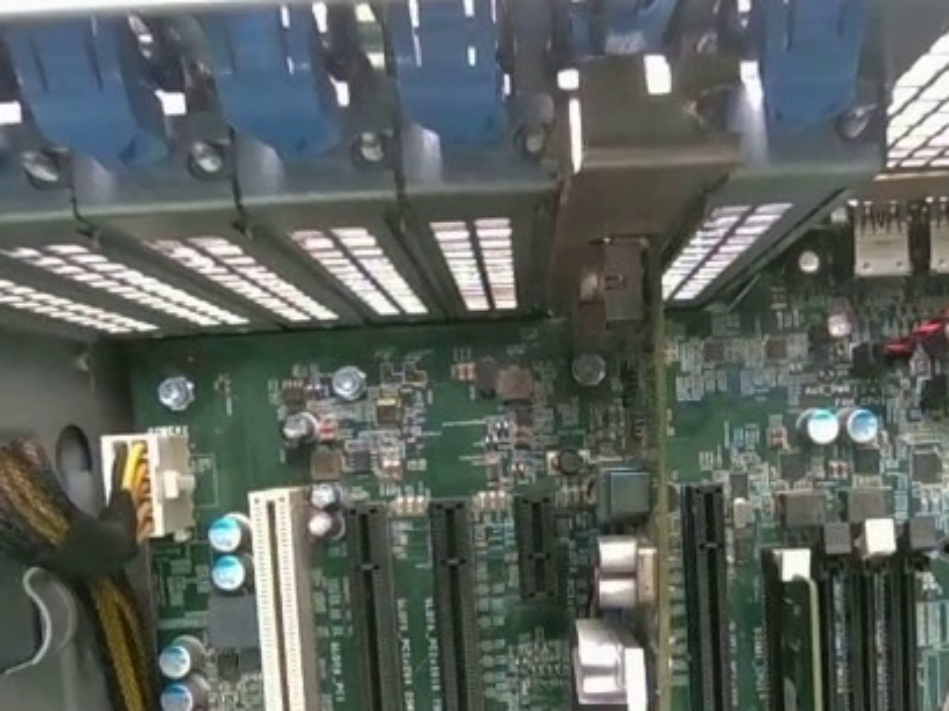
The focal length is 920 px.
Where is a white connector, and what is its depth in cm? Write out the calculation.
Pixel: (278, 510)
Endpoints: (262, 672), (318, 668)
Size in pixels = sqrt((318 - 262)^2 + (672 - 668)^2) = 56 px
Physical size ≈ 1.3 cm
Depth = focal length * physical size / size in pixels = 920 * 1.3 / 56 = 21.4 cm
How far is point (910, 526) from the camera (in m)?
0.214
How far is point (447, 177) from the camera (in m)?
0.115
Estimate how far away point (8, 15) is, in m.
0.074
